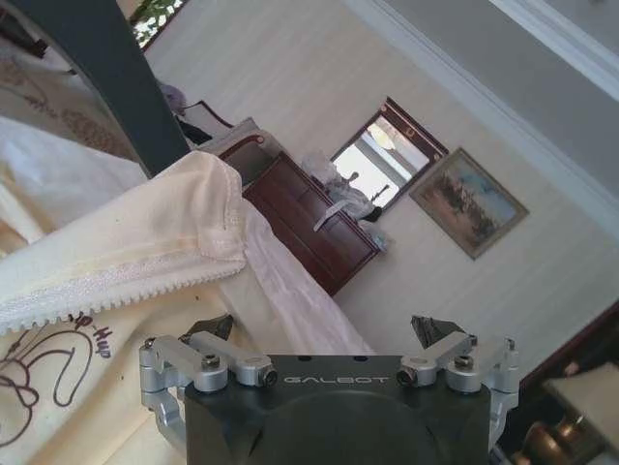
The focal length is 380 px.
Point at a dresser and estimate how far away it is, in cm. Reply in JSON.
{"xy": [291, 201], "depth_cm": 317.7}
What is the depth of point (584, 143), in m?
2.829
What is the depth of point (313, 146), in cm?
367.3
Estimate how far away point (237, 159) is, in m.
3.153
